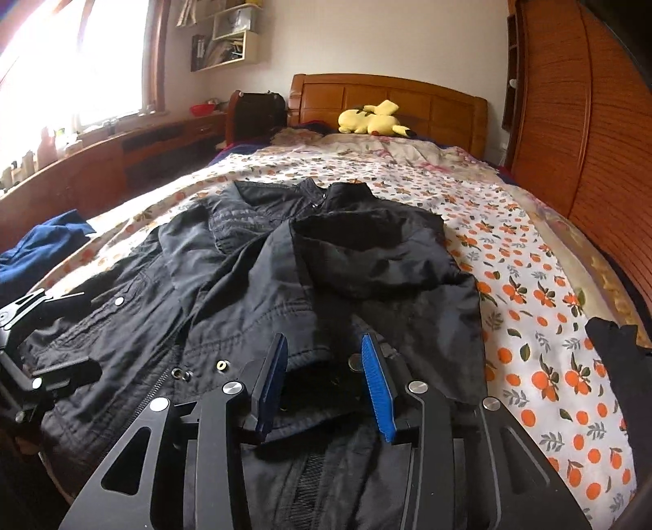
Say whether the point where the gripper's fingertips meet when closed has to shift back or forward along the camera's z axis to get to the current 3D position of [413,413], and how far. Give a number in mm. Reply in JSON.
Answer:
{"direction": "back", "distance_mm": 59}

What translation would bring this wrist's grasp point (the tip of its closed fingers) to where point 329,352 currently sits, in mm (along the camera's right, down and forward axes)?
(1, 13, 32)

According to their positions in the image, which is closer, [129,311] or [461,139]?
[129,311]

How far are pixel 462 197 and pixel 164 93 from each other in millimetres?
2117

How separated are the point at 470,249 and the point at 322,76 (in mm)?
1812

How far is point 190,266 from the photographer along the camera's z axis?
0.967 ft

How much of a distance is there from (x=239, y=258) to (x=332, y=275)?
0.330 ft

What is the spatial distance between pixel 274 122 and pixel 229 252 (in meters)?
1.570

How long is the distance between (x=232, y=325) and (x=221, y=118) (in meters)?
1.942

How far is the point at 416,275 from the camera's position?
29.1 cm

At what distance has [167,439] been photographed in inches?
2.03

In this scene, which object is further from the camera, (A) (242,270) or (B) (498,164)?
(B) (498,164)

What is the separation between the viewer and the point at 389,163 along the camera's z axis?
37.40 inches

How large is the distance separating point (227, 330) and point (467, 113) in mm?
1965

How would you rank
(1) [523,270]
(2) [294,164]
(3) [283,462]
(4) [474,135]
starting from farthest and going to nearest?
(4) [474,135]
(2) [294,164]
(1) [523,270]
(3) [283,462]

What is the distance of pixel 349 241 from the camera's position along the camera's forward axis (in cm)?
35.3

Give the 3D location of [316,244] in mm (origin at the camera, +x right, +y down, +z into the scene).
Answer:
(-12, -37, 280)

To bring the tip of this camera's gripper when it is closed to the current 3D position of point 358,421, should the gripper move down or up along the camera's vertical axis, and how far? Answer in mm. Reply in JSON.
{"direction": "down", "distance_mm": 60}

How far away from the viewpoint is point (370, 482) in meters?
0.111

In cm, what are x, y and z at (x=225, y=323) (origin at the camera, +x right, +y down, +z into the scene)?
(-8.6, 3.9, 19.8)

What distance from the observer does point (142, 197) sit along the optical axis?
0.628 meters

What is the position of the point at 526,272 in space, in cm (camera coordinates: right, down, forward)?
(35.6, -0.9, 34.2)

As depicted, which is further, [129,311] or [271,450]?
[129,311]

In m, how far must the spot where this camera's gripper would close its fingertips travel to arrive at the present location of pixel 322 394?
0.052

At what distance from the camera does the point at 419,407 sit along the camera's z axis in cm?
7.0

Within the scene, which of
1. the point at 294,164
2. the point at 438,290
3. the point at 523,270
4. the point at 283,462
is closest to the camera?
the point at 283,462

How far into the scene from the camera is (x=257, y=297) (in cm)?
20.4
